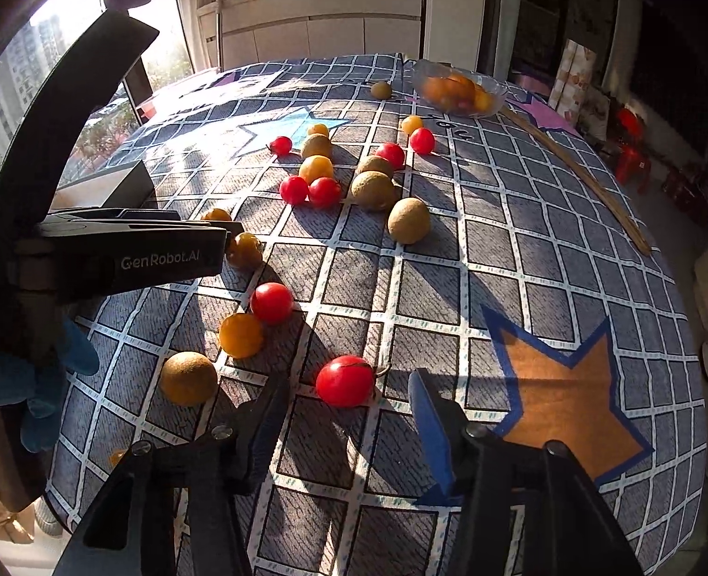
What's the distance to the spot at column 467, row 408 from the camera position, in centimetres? 11.6 centimetres
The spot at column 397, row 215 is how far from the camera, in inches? 6.2 inches
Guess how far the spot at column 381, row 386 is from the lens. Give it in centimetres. 12.3 centimetres
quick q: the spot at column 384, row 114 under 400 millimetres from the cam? yes
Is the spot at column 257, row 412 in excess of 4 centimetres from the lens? yes
